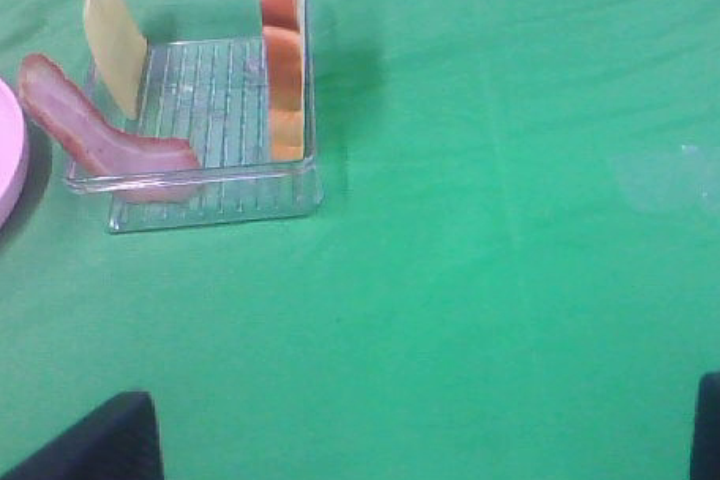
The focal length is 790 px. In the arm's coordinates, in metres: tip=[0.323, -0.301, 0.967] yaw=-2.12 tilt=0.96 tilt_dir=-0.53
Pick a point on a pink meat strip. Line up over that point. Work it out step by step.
Pink meat strip: at (54, 101)
Going straight down, the gripper lands: below the image
Offset right in the image ≈ -0.187 m
Offset up in the image ≈ 0.249 m
Image right, in the arm's axes = (cos(yaw), sin(yaw)) = (cos(-2.12), sin(-2.12)) = (-0.522, -0.853)
Image up, in the arm's axes = (-sin(yaw), cos(yaw)) = (0.853, -0.522)
Move = offset right × image right + offset up × image up = -0.187 × (-0.522, -0.853) + 0.249 × (0.853, -0.522) = (0.310, 0.030) m
Goal = tip + move = (0.323, -0.301) + (0.310, 0.030) = (0.633, -0.271) m
Distance to move = √(0.310² + 0.030²) = 0.311 m
Lined up before the move (within 0.02 m)? 0.311 ≥ 0.02, so no
